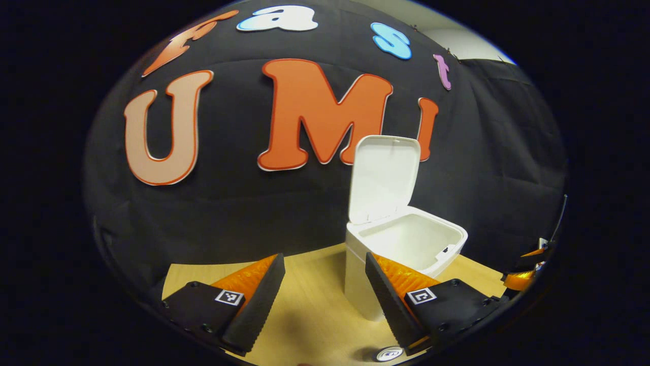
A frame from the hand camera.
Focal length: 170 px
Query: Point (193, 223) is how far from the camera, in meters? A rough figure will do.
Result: around 0.36 meters
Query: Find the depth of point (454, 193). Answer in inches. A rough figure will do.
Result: around 29 inches
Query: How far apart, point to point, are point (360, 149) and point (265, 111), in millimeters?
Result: around 239 millimeters
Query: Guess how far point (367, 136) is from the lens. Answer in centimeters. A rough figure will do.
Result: around 27 centimeters
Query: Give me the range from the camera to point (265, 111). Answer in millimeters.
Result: around 322 millimeters
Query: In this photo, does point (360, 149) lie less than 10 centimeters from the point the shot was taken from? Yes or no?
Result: no
